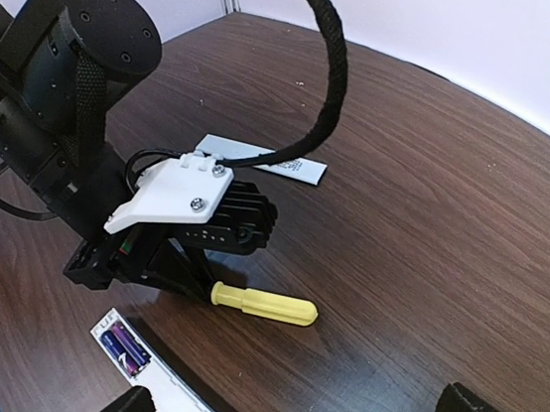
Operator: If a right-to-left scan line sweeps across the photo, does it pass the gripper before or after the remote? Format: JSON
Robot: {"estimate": "before"}
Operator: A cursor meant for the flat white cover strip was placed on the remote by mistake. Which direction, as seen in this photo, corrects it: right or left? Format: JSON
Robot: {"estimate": "right"}
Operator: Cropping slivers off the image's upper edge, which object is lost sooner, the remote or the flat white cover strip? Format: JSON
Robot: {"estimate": "the flat white cover strip"}
